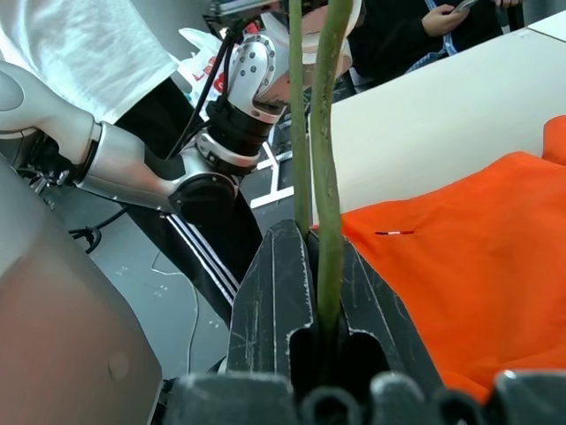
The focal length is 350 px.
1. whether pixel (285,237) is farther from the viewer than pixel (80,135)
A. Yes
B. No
B
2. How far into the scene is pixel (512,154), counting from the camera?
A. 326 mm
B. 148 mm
A
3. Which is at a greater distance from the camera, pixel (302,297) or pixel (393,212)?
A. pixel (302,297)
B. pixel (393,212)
B
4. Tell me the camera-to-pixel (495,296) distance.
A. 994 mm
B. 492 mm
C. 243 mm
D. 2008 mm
C
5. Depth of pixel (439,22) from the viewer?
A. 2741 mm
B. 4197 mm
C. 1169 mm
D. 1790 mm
C
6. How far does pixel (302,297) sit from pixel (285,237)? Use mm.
18 mm
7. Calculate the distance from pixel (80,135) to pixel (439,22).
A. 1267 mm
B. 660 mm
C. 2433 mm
A
